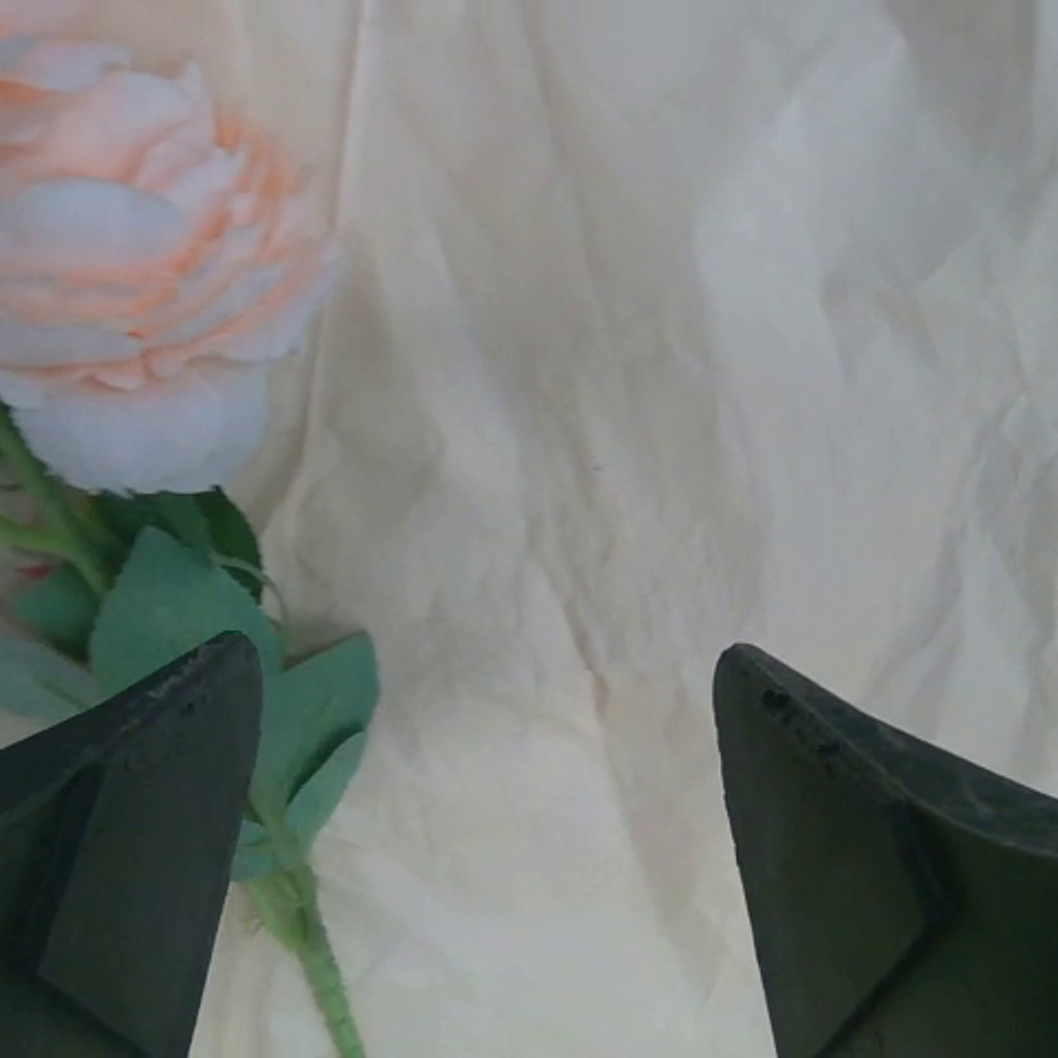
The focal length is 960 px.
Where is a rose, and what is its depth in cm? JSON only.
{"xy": [104, 309], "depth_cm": 12.3}
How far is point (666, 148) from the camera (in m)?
0.185
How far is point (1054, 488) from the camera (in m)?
0.210
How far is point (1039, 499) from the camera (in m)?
0.212
